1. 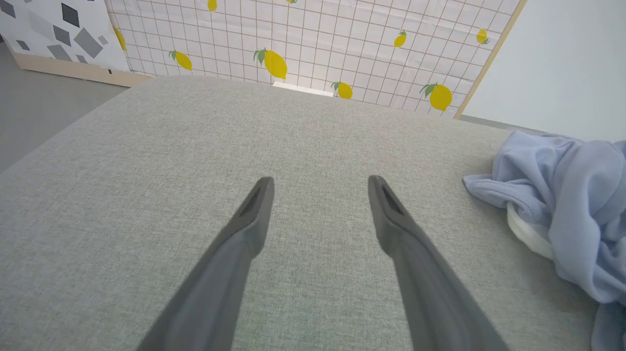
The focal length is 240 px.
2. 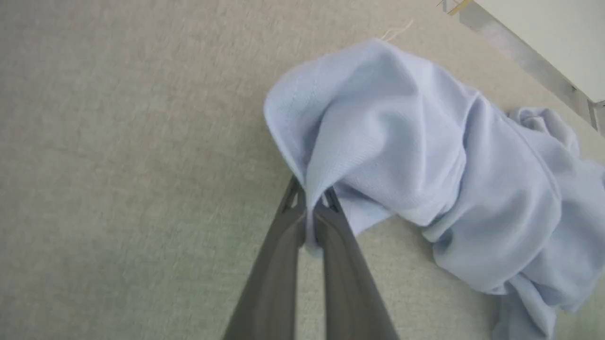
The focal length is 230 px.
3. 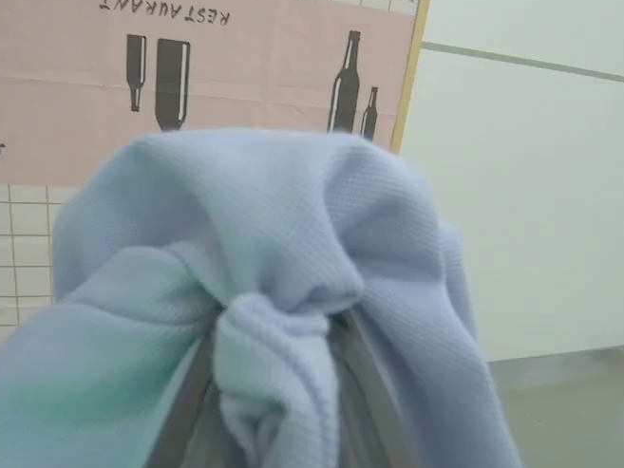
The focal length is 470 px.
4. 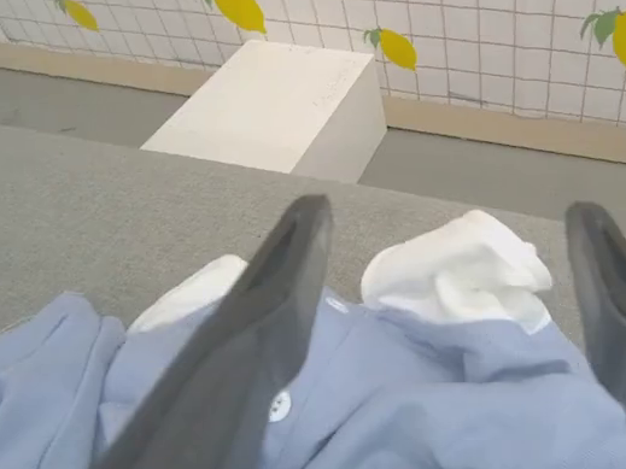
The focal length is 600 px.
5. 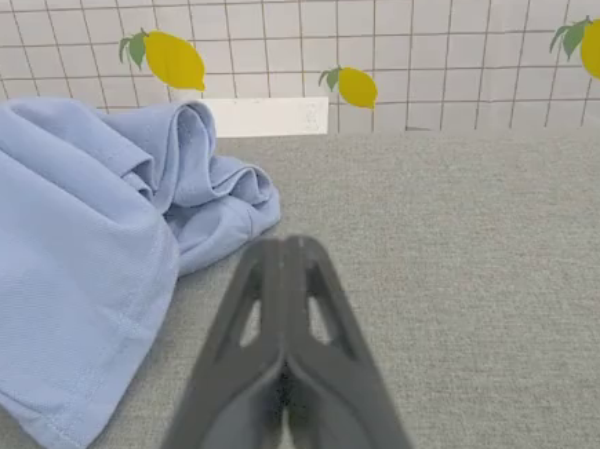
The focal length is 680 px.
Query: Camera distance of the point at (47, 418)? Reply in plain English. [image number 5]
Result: Maybe 24.7 centimetres.
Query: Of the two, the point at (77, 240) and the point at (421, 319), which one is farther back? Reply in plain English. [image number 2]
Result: Looks like the point at (421, 319).
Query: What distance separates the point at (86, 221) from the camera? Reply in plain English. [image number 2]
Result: I'd say 11.1 centimetres.
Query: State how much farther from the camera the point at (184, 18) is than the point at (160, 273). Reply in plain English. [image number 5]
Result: Looks like 62.8 centimetres.
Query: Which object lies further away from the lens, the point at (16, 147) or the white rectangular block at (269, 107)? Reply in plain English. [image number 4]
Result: It's the white rectangular block at (269, 107).
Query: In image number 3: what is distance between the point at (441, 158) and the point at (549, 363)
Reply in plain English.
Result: My estimate is 78.7 centimetres.
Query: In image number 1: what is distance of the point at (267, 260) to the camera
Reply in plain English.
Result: Estimated at 15.7 centimetres.
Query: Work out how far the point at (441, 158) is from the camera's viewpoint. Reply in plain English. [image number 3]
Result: The camera is 106.5 centimetres from the point at (441, 158).
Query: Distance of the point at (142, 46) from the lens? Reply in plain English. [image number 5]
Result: I'd say 92.8 centimetres.
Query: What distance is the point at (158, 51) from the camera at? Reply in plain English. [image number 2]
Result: It's 13.6 centimetres away.
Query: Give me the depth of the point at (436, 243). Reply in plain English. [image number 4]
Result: Around 24.6 centimetres.
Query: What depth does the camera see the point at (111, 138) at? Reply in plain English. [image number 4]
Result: Roughly 108.5 centimetres.
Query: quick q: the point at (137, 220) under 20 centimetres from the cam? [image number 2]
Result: Yes
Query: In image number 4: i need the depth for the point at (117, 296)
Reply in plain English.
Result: It's about 34.0 centimetres away.
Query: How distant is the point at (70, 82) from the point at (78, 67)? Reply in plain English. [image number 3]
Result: roughly 2.3 centimetres
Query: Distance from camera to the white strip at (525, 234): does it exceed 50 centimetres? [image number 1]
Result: No
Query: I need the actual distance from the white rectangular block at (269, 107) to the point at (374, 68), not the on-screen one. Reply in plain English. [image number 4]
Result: approx 17.4 centimetres
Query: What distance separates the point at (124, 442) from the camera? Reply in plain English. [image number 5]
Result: Roughly 25.7 centimetres from the viewpoint.
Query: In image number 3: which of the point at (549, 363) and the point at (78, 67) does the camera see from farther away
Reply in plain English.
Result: The point at (549, 363), by depth.
